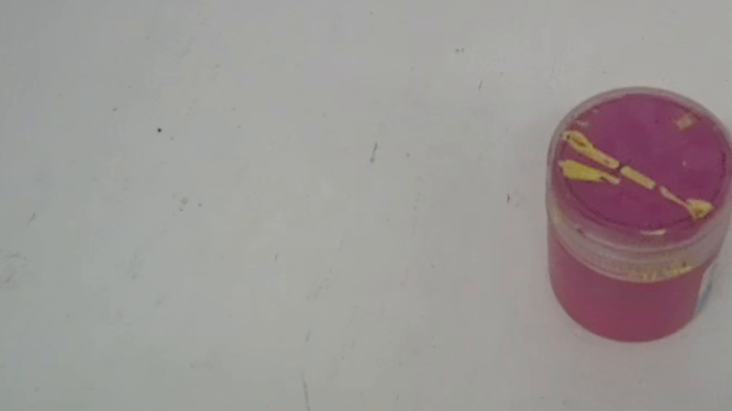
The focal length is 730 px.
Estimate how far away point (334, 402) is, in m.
0.15
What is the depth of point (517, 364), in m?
0.15
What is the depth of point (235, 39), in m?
0.22
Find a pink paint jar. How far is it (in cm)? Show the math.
Location: (640, 151)
Edge pixels: (547, 214), (730, 214)
Span in the image = 730 − 547 = 183 px
Physical span ≈ 3.2 cm
Depth = focal length × physical span ÷ span in the image = 730 × 3.2 ÷ 183 = 12.8 cm
